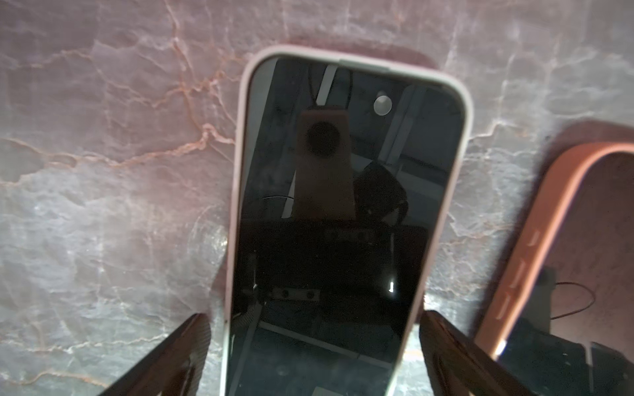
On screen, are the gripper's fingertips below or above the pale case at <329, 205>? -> below
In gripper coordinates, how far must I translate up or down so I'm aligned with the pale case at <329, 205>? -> 4.8 centimeters up
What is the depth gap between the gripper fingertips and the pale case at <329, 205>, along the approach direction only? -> ~0.9 centimeters
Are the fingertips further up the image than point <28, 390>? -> yes
